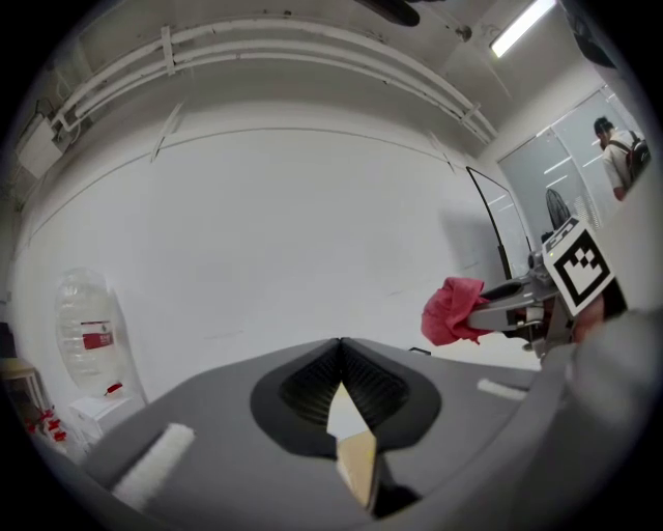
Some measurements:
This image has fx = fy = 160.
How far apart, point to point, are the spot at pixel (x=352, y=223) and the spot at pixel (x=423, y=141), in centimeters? 143
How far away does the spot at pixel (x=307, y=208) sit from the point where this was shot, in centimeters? 68
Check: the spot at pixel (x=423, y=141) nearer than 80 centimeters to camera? No.
